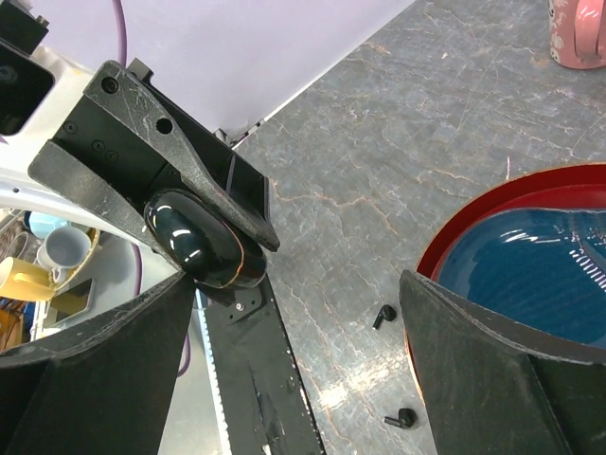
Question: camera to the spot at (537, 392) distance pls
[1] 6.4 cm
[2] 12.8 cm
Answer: 1

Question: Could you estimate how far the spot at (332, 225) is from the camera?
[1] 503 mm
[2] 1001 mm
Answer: 1

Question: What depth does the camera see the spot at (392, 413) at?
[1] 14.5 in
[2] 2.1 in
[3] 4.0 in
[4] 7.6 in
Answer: 1

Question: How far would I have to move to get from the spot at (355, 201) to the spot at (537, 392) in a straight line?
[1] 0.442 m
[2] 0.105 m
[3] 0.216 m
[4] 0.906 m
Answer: 1

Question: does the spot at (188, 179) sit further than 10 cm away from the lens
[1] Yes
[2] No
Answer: 1

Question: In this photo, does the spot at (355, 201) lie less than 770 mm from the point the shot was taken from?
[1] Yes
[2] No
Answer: 1

